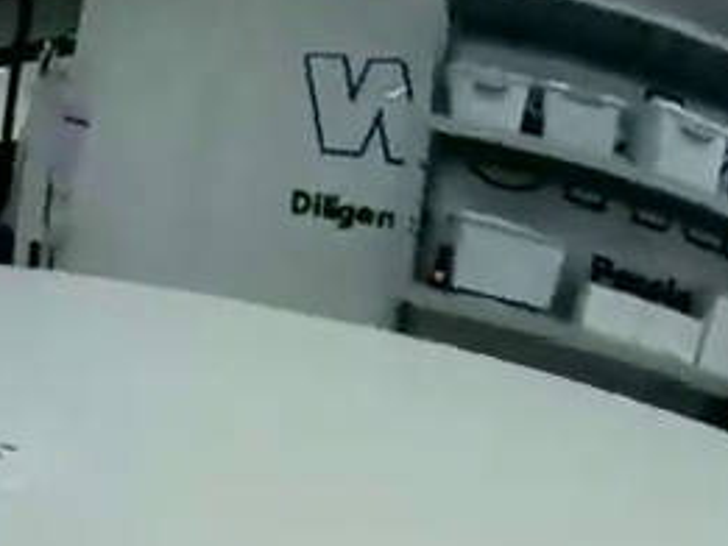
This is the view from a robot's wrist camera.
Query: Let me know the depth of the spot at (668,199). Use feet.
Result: 7.5
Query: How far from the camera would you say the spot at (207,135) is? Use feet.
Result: 8.4
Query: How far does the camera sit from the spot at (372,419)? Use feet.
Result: 1.5
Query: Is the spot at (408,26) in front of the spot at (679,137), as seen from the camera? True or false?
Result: False.
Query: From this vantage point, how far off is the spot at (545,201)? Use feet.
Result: 7.8
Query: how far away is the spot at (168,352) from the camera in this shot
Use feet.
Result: 1.8
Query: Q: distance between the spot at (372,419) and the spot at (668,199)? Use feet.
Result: 7.5
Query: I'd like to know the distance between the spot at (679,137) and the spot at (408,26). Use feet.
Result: 4.1
